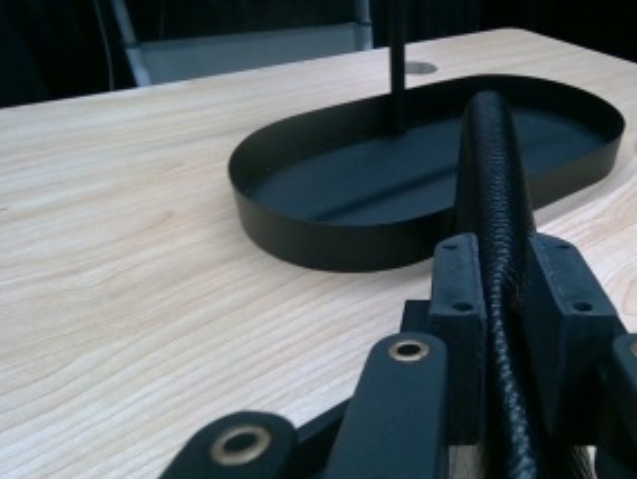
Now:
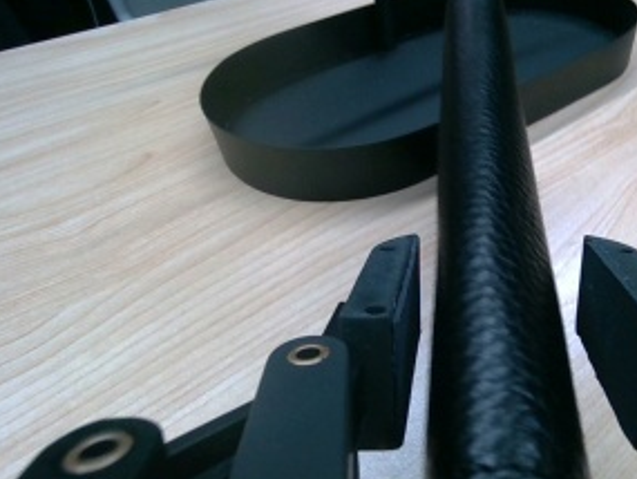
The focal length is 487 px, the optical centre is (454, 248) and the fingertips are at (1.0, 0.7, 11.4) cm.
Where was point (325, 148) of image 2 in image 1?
[337, 221]
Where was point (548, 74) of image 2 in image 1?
[543, 169]
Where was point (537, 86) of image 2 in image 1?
[534, 178]
